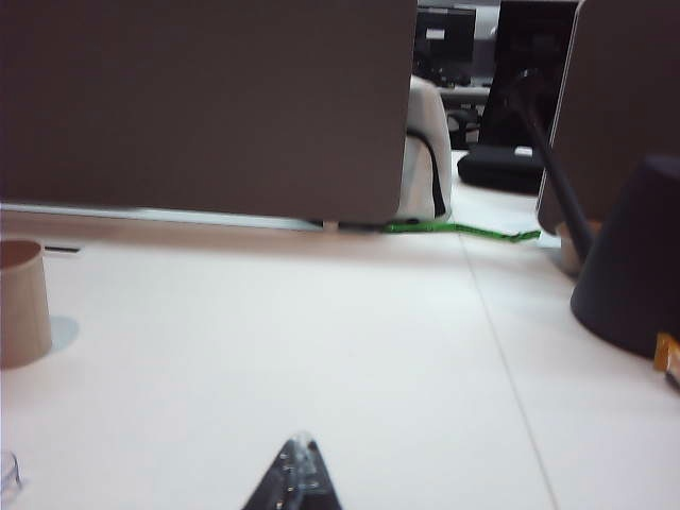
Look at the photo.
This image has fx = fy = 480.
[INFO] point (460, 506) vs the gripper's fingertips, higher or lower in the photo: lower
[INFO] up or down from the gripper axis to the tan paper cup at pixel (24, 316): down
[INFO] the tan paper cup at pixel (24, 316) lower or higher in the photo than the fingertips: higher
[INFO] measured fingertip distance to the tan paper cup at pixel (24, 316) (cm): 40.3
